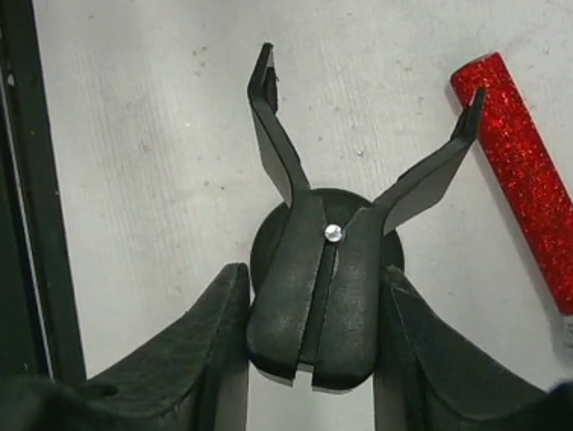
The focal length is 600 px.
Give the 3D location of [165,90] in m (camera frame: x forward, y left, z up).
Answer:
(0.445, 0.088, 0.092)

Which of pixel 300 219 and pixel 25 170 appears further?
pixel 25 170

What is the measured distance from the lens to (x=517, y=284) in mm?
423

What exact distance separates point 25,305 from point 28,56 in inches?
7.24

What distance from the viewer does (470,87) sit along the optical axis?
0.401m

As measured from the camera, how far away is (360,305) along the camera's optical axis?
0.424 feet

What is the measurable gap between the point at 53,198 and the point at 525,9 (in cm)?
37.7

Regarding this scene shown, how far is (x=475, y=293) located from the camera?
424 millimetres

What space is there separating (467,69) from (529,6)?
0.089m

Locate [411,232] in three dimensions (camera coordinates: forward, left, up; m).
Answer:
(0.429, -0.091, -0.013)

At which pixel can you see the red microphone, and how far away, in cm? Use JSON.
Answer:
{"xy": [538, 205], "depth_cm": 39.2}

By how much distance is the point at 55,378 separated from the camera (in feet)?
1.453

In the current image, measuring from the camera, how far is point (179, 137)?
0.442m

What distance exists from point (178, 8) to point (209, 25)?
0.027 metres

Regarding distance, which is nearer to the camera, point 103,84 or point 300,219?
point 300,219

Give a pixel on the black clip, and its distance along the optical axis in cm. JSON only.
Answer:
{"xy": [317, 292], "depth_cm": 13.1}

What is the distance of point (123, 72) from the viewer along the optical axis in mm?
447

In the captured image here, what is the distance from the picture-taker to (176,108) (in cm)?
44.4
